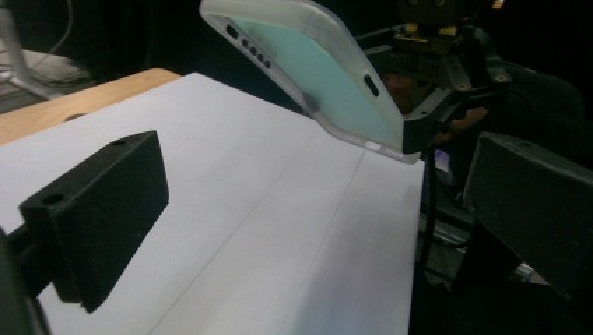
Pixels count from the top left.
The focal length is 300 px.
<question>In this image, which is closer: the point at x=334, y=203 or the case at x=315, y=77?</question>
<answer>Pretty sure it's the case at x=315, y=77.</answer>
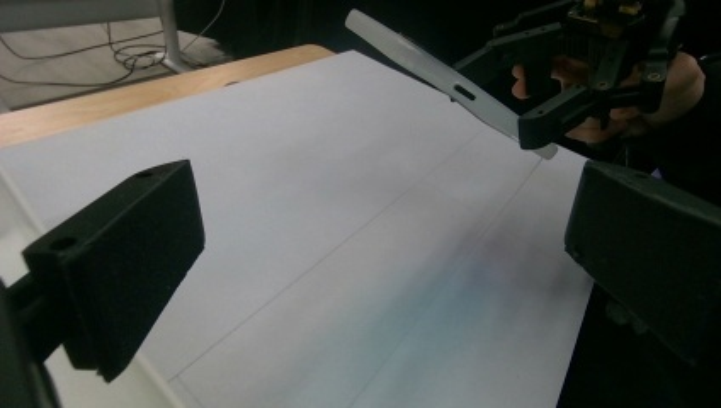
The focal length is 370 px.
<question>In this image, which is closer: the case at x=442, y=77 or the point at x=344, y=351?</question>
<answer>Pretty sure it's the case at x=442, y=77.</answer>
